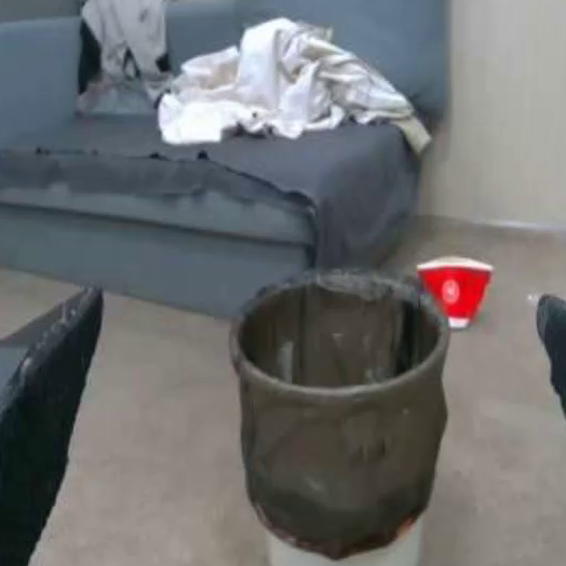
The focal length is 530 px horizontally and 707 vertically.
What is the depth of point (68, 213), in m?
1.449
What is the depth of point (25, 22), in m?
1.804
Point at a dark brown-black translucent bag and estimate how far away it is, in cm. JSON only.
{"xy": [341, 427], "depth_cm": 50.6}
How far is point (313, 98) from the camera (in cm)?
137.2
